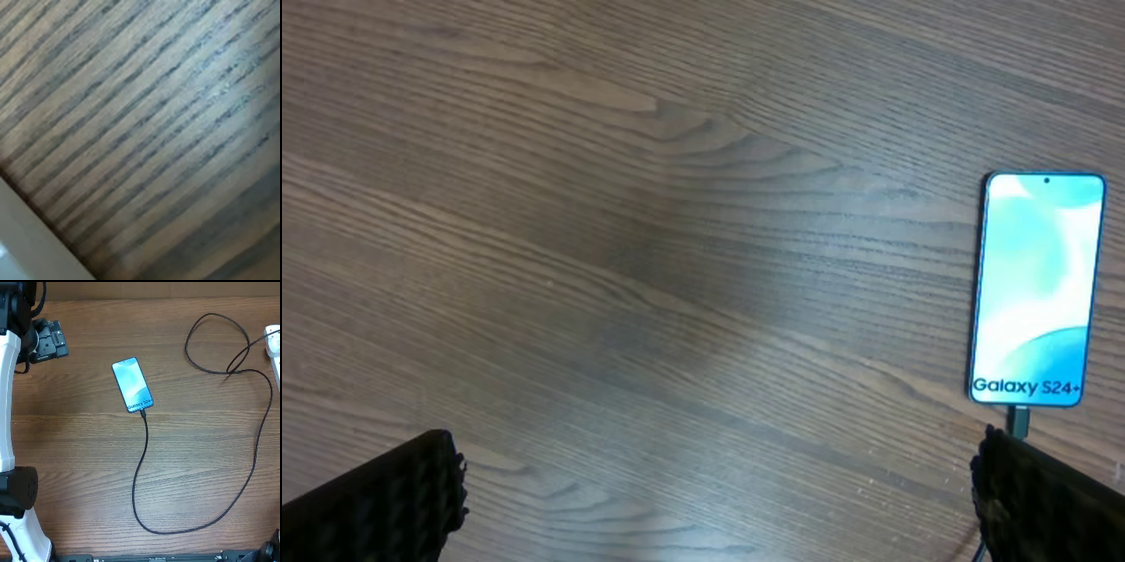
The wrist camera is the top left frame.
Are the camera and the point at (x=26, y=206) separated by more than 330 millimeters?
No
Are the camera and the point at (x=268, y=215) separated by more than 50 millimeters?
Yes
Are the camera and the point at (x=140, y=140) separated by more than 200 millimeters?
No
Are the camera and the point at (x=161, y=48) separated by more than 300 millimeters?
No
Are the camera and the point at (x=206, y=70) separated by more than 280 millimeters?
No
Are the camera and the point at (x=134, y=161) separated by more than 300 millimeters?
No
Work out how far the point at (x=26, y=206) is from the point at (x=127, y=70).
37 millimeters
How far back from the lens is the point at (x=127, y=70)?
125 millimeters
